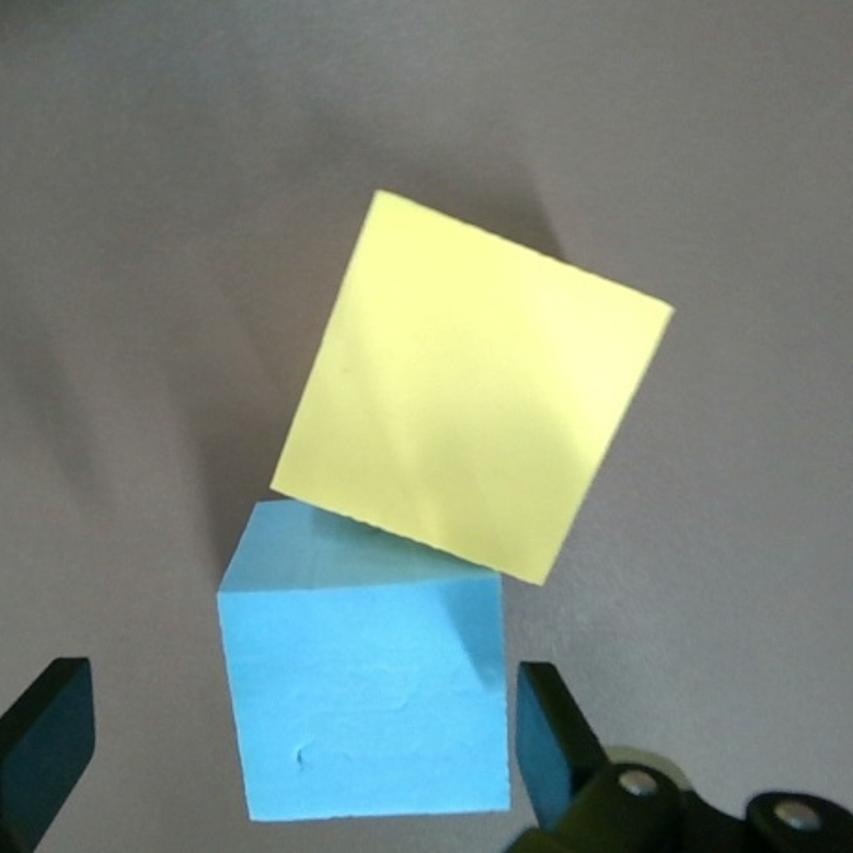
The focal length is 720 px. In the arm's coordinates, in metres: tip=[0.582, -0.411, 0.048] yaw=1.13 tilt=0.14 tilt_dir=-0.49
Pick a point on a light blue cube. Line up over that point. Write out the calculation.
Light blue cube: pixel (367, 692)
Going straight down, the gripper lands at: (304, 701)
Gap right in the image: about 0.015 m
Gap up in the image: about 0.009 m
Image right, in the arm's axes = (cos(yaw), sin(yaw)) = (cos(1.13), sin(1.13)) = (0.427, 0.904)
Image up, in the arm's axes = (-sin(yaw), cos(yaw)) = (-0.904, 0.427)
Move = gap right * image right + gap up * image up = 0.015 * (0.427, 0.904) + 0.009 * (-0.904, 0.427) = (-0.002, 0.017) m
Goal = tip + move = (0.582, -0.411) + (-0.002, 0.017) = (0.580, -0.394) m
Distance to move = sqrt((-0.002)^2 + 0.017^2) = 0.017 m
Lined up already (within 0.02 m)? 0.017 < 0.02, so yes
